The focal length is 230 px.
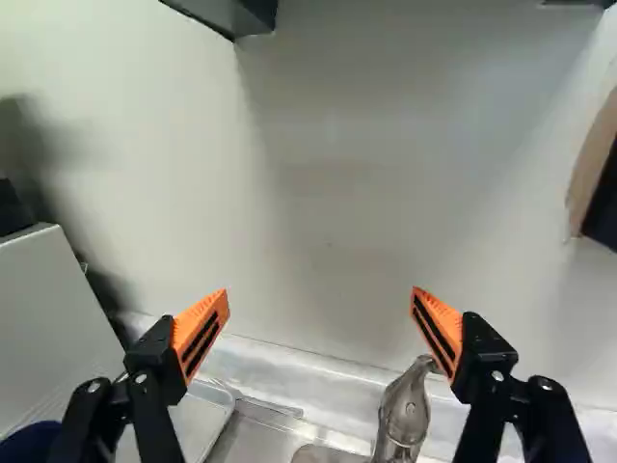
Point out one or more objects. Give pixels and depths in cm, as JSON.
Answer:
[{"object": "wall", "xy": [338, 192], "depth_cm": 26.2}]

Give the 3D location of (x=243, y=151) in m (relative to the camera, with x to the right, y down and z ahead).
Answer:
(-0.087, -0.106, 0.274)

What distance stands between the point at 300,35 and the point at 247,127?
0.335ft

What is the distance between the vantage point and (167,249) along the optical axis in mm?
378

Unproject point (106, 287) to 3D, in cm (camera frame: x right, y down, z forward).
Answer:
(-43.8, 9.8, 47.7)

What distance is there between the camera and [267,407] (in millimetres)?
397

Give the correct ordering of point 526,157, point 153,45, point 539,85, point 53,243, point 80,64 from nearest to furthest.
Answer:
point 539,85 → point 526,157 → point 153,45 → point 80,64 → point 53,243

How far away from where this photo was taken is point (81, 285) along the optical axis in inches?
13.77

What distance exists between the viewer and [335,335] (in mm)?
356

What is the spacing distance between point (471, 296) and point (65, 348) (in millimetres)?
570

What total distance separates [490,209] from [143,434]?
29.7 centimetres

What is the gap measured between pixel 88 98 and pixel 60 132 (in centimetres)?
9.5

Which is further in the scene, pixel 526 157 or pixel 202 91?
pixel 202 91

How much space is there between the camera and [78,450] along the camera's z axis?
0.252 ft

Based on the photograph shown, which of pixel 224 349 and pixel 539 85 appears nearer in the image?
pixel 539 85

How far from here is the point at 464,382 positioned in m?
0.114

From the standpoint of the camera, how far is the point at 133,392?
9.7 centimetres

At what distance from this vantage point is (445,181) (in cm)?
22.9
